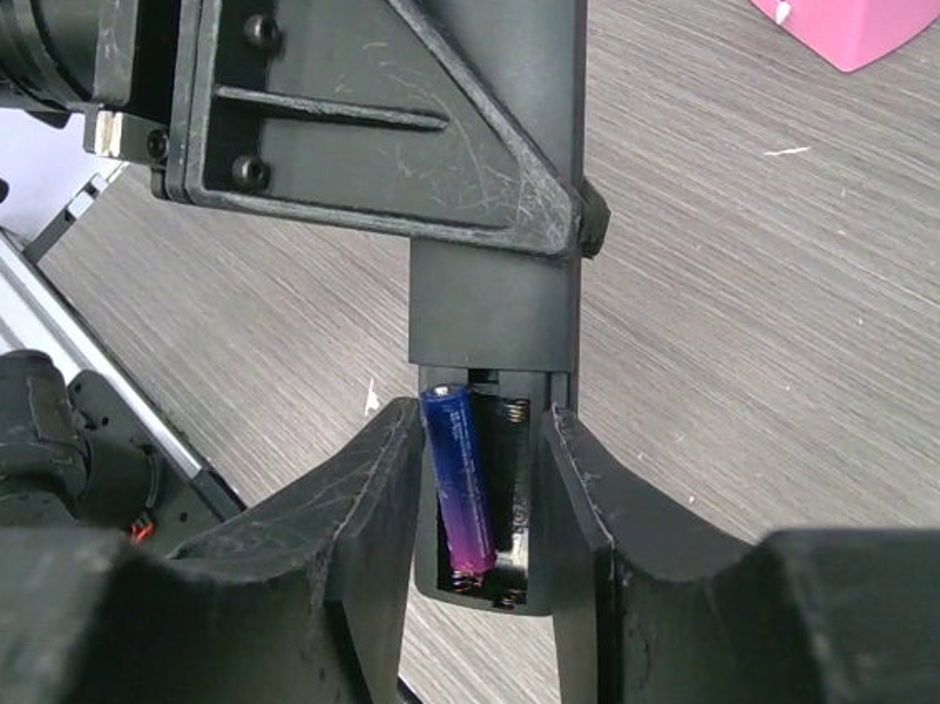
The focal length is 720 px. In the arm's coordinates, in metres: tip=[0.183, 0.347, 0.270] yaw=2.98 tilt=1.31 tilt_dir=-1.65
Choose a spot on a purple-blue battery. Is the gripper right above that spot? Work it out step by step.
Purple-blue battery: pixel (445, 409)
Going straight down, the gripper lands at: (493, 437)
Error right in the image ≈ -0.009 m
Error up in the image ≈ 0.005 m
Image right, in the arm's axes = (cos(yaw), sin(yaw)) = (cos(2.98), sin(2.98)) = (-0.987, 0.161)
Image up, in the arm's axes = (-sin(yaw), cos(yaw)) = (-0.161, -0.987)
Move = error right × image right + error up × image up = -0.009 × (-0.987, 0.161) + 0.005 × (-0.161, -0.987) = (0.008, -0.006) m
Target = tip + move = (0.183, 0.347) + (0.008, -0.006) = (0.191, 0.341) m
Length of the move = √(0.008² + (-0.006)²) = 0.010 m
Lined up (within 0.02 m)? 0.010 < 0.02, so yes
